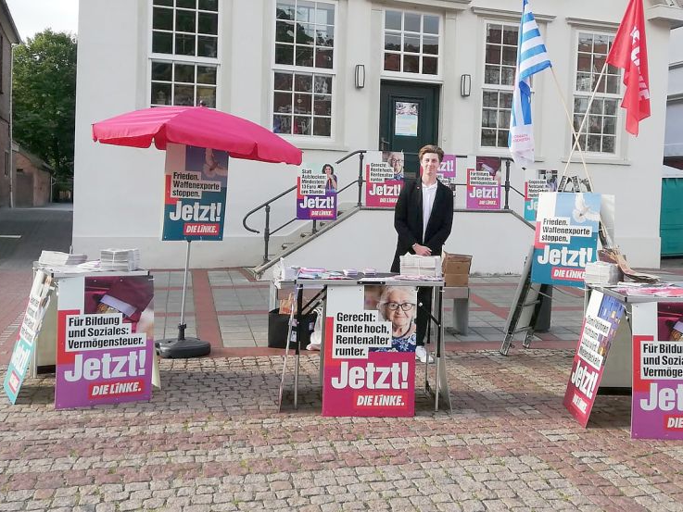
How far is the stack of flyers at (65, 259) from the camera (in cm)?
589.8
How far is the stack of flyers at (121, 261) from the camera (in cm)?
563.7
